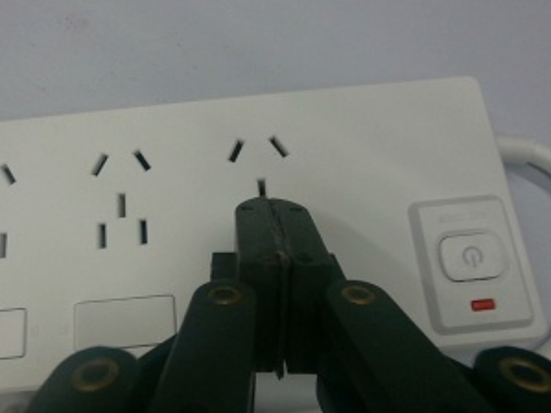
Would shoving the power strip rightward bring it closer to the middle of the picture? Yes.
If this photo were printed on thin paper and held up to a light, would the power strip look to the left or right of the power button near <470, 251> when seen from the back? Right.
